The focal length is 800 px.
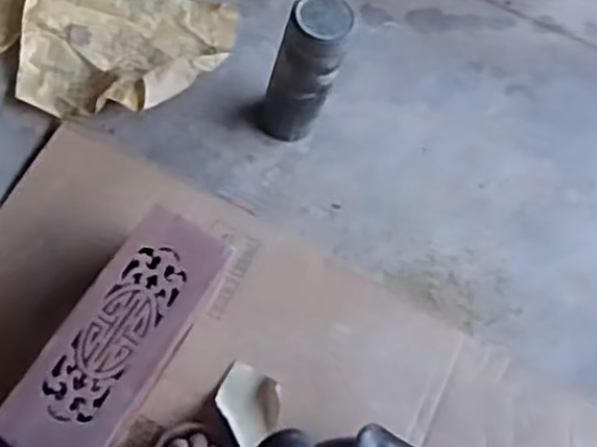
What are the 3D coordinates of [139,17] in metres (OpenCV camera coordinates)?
(-0.206, -0.268, 1.006)

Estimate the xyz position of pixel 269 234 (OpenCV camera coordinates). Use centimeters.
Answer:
(-3.5, 1.2, 93.0)

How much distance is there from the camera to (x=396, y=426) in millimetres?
870

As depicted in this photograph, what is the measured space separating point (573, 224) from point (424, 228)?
18.2 cm

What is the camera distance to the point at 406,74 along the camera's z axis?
1.065m

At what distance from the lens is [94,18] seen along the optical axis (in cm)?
98.4

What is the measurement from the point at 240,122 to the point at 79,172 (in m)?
0.207

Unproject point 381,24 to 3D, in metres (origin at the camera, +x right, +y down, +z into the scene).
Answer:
(0.109, -0.268, 1.086)

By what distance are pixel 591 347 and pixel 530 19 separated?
1.487 ft

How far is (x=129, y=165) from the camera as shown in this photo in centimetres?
91.9

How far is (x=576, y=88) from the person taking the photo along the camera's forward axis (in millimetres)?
1094

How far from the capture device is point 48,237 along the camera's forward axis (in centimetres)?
86.2

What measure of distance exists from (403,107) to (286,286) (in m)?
0.293

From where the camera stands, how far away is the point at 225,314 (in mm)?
875

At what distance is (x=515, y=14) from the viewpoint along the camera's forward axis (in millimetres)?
1139

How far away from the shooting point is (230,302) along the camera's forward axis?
88.2cm

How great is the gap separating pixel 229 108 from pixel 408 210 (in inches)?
9.67

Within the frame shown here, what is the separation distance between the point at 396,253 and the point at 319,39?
0.919 ft
